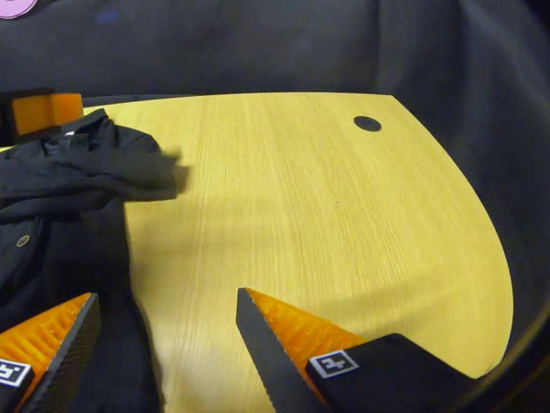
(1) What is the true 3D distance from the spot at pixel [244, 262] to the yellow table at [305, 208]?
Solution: about 11.2cm
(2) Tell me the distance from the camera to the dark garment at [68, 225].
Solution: about 27.4cm
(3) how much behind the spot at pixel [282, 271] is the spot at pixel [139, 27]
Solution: about 25.2cm
